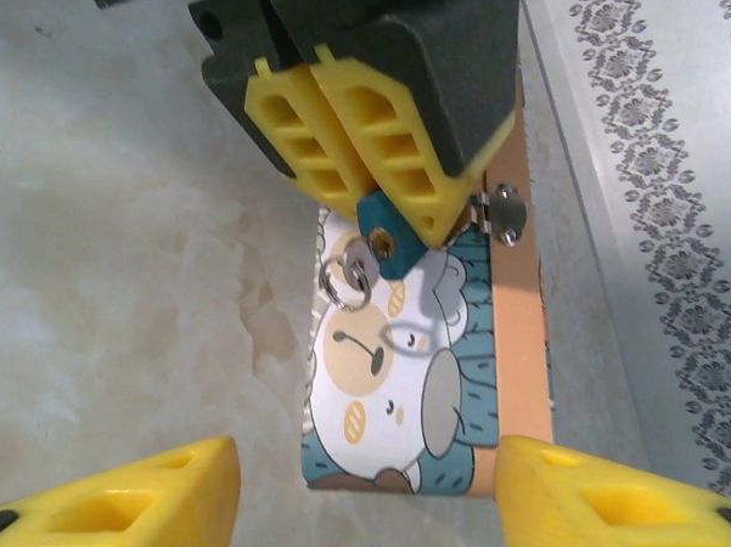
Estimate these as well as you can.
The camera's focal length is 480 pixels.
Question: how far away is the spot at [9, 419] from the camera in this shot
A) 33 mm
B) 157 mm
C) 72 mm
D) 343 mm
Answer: B

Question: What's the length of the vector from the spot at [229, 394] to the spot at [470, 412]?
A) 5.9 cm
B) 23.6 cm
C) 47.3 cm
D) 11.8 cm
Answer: D

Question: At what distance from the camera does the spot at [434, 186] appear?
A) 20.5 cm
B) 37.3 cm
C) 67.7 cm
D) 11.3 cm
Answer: D

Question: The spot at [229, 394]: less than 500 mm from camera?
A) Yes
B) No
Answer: A

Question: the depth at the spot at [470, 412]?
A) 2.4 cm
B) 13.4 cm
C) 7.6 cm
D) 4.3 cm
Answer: B

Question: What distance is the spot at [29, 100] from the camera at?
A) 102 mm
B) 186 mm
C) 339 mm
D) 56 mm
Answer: B

